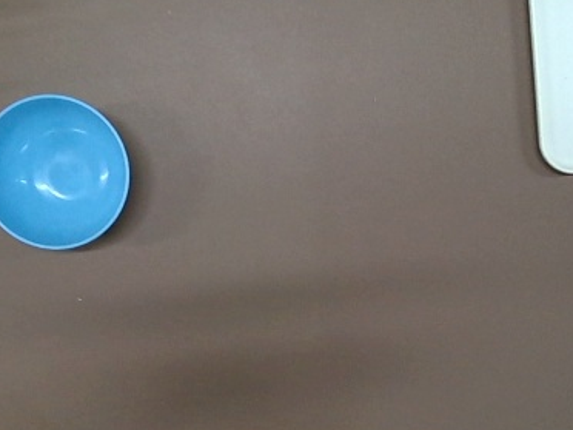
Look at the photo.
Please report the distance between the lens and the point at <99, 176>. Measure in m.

0.554 m

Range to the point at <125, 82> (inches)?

22.1 in

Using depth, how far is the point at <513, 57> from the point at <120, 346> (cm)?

46.7 cm

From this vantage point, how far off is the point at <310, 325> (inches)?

23.1 in

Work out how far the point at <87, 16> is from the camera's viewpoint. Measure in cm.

55.5 cm

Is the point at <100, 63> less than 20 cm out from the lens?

No

